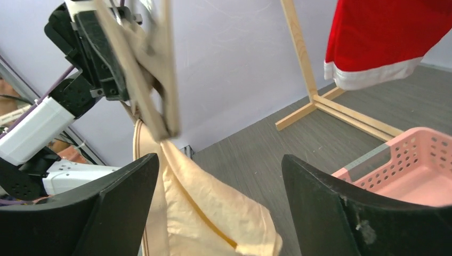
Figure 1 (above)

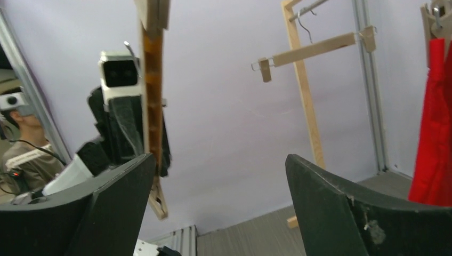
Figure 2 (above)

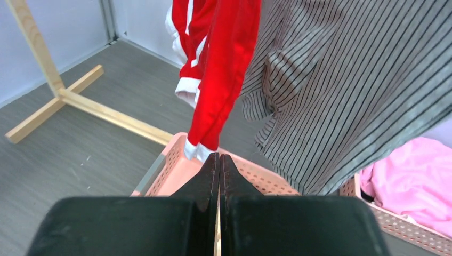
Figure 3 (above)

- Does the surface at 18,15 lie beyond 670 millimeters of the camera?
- no
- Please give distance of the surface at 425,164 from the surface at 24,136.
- Roughly 857 millimeters.
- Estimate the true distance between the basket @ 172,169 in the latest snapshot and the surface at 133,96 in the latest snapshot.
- Around 247 millimeters.
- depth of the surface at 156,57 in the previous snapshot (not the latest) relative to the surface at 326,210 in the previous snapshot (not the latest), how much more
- 72 millimeters.
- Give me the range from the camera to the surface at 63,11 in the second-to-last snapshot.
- The depth is 646 millimeters.
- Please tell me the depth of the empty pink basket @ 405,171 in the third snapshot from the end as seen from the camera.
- I'd estimate 399 millimeters.
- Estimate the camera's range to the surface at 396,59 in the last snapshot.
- Looks like 172 millimeters.
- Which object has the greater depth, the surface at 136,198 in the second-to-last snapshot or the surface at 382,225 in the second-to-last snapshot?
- My answer is the surface at 136,198 in the second-to-last snapshot.
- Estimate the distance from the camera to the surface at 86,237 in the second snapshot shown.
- I'd estimate 76 millimeters.
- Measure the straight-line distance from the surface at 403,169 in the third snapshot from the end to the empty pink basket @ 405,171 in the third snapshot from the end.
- The distance is about 7 millimeters.
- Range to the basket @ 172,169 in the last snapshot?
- 488 millimeters, roughly.
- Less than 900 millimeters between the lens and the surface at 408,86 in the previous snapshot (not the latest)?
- yes
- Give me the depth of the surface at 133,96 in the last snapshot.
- That's 607 millimeters.
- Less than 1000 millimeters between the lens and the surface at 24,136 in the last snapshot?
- yes
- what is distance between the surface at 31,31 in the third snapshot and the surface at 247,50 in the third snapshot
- The distance is about 460 millimeters.
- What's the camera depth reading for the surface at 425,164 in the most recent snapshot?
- Depth: 494 millimeters.
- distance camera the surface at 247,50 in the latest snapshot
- Its depth is about 151 millimeters.
